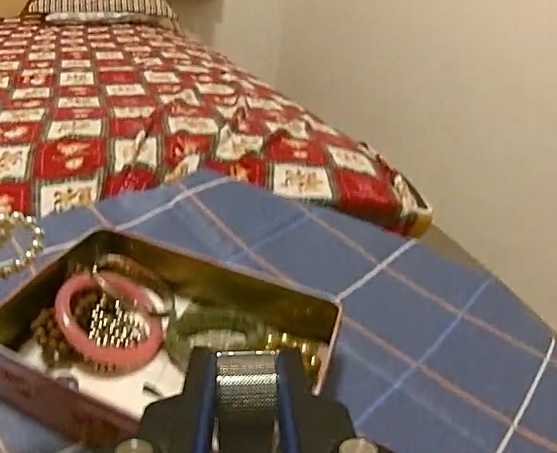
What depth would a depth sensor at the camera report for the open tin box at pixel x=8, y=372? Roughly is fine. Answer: 23 centimeters
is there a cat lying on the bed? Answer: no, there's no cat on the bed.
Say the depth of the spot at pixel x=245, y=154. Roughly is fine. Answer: 63 centimeters
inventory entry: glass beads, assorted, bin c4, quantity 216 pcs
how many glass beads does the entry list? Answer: the entry lists 216 pcs of glass beads.
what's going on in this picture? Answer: a gripper is over an open box of bangles and other jewelry on a blue plaid cloth, with a bed under a patterned red and white cover behind it.
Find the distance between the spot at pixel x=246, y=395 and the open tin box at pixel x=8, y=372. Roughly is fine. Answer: 20 centimeters
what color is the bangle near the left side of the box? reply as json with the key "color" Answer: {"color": "pink"}
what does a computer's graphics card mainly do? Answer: it renders the images and video that get shown on the screen.
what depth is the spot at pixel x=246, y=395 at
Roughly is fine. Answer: 11 centimeters
